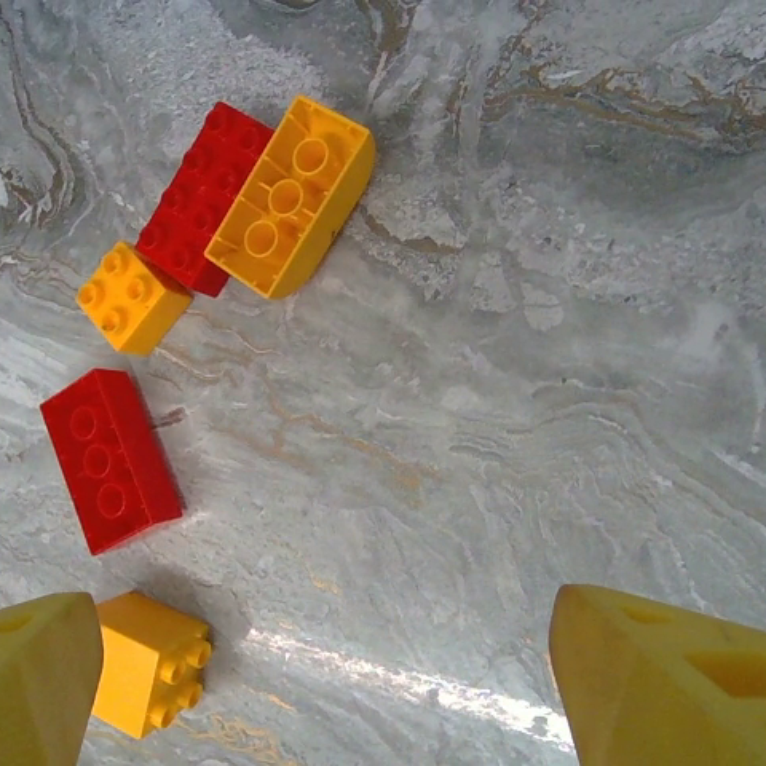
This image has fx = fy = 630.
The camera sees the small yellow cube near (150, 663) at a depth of 0.208 metres.
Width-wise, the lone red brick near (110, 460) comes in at 0.038 metres.
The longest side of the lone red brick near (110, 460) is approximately 0.064 metres.
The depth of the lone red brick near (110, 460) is 0.233 metres.
